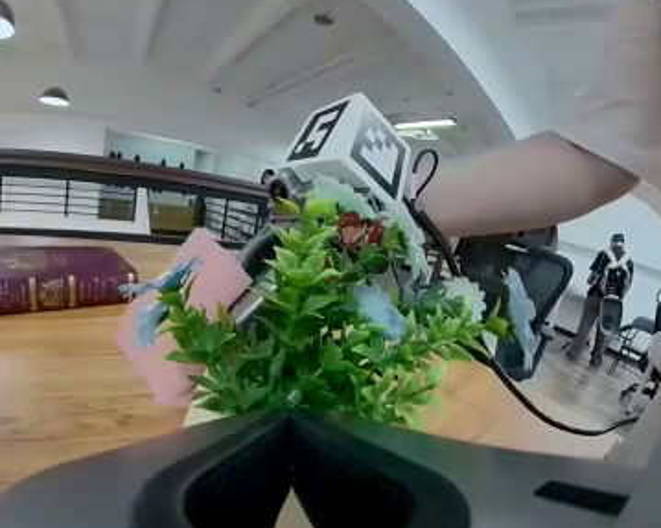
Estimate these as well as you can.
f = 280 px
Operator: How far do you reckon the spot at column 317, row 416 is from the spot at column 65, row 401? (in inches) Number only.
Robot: 8.0
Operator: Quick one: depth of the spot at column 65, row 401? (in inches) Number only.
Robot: 5.4
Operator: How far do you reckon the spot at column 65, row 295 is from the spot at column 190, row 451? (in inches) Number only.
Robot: 12.8
